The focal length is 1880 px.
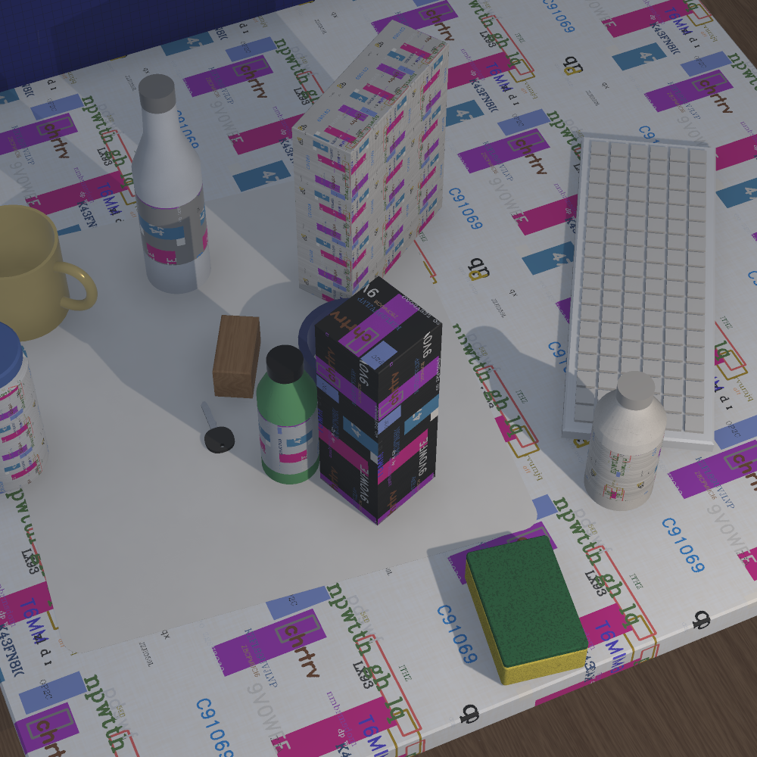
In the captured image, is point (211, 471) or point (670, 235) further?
point (670, 235)

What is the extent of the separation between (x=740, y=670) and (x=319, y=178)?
1182 mm

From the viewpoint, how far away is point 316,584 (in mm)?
1539

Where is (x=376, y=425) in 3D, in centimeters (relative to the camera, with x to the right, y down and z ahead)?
(-0.1, 3.7, 146.4)

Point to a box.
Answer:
[378,398]

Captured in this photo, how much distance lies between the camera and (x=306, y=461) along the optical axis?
1582mm

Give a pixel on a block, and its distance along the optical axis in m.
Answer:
[236, 356], 1.637 m

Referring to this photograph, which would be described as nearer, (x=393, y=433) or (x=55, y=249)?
(x=393, y=433)

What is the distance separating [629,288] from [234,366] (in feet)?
1.21

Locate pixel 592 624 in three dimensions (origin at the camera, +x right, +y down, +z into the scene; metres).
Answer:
(0.172, 0.198, 1.517)

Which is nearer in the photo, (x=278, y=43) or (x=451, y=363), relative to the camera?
(x=451, y=363)

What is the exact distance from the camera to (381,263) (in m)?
1.72

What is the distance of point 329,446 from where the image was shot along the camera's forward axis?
1.55 metres

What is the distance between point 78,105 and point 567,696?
41.76 inches

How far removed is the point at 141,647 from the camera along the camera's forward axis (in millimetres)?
1503

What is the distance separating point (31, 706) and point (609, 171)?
75.1cm

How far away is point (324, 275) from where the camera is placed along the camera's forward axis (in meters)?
1.70

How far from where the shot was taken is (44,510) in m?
1.58

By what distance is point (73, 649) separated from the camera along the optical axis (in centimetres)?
150.1
